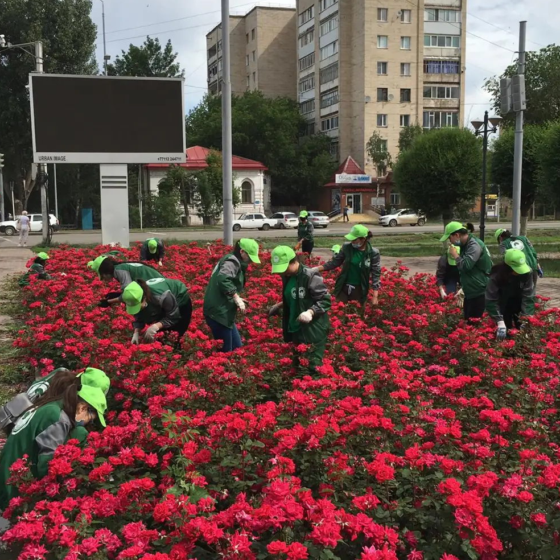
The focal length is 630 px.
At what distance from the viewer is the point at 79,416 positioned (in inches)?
149

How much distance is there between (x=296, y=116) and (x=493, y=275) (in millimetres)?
62054

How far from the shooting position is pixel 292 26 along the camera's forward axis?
2909 inches

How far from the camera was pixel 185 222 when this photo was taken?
48.4m

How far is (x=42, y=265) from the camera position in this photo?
11365 mm

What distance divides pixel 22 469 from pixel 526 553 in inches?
95.6

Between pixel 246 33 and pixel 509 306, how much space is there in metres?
76.4

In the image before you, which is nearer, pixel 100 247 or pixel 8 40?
pixel 100 247

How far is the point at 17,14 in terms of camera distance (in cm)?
3801

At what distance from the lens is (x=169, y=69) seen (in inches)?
2167

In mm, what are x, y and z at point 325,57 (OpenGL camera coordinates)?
(4607, 22725, -64433)

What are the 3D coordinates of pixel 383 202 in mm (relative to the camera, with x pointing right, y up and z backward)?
(9479, 7095, -57760)

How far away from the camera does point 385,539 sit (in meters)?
2.42

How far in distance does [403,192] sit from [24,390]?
22620 millimetres

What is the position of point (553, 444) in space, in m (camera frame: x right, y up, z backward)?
(1.49, -0.90, -3.47)

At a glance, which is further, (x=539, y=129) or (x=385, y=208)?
(x=385, y=208)

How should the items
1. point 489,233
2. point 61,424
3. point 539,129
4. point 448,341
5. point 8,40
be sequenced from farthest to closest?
point 8,40 → point 489,233 → point 539,129 → point 448,341 → point 61,424

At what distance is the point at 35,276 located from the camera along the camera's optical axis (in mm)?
10500

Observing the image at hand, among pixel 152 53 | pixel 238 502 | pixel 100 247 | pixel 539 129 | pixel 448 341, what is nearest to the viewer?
pixel 238 502

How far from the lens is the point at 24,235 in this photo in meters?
29.1

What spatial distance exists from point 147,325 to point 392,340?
2.41 m

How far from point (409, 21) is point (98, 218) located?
34.1m

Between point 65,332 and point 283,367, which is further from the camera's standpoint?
point 65,332
